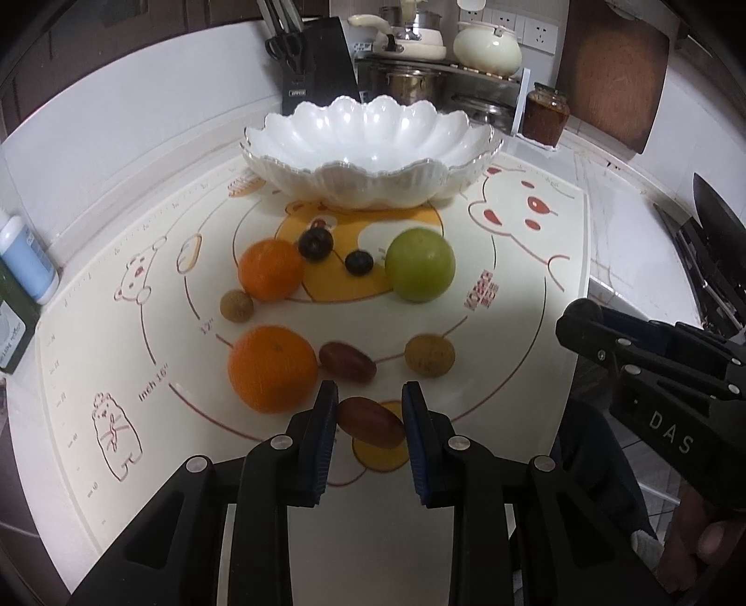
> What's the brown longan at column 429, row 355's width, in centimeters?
My estimate is 2.9cm.
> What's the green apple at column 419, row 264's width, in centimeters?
My estimate is 4.6cm.
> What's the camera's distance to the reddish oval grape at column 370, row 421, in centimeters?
Around 10.9cm.
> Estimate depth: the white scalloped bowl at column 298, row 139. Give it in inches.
The camera is 12.6in from the white scalloped bowl at column 298, row 139.
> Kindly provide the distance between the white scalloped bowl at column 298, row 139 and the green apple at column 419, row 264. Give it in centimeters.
Around 28.2cm, point to point.
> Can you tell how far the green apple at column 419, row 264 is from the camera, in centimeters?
About 17.2cm.
